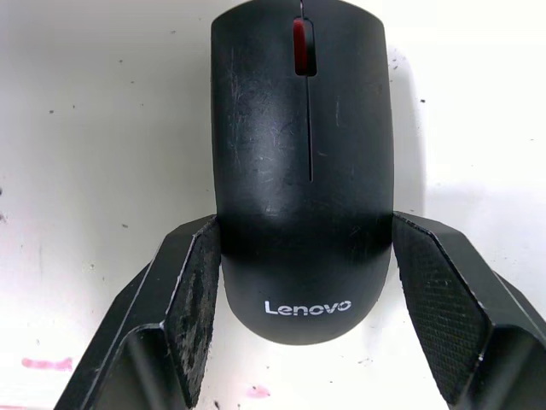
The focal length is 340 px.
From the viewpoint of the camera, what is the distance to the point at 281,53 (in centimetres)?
8.8

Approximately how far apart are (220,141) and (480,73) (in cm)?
10.3

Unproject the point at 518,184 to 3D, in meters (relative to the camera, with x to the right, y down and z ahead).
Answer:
(0.095, -0.006, 0.127)

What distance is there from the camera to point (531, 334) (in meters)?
0.053

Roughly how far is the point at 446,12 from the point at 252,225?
10.9 cm

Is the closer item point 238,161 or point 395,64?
point 238,161

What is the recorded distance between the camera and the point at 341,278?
0.292 feet

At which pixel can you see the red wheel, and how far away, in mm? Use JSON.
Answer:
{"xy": [299, 41], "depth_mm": 88}

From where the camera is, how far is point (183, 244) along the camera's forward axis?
0.236 ft

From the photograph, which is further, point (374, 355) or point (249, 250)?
point (374, 355)

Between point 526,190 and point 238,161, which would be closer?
point 238,161

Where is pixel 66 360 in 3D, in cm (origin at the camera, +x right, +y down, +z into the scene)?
(-8.4, 6.5, 13.5)

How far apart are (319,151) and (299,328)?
1.90 inches

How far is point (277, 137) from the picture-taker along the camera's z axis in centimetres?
8.8

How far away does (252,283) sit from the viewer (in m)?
0.092

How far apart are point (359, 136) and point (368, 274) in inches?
1.51

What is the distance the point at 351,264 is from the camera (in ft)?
0.295

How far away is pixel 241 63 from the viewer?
9.2cm
